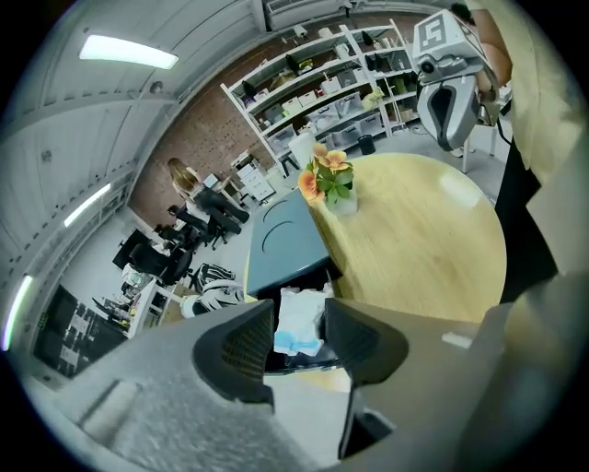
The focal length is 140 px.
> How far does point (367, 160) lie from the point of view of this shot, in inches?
15.8 inches
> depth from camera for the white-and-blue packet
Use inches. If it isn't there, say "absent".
6.7 inches
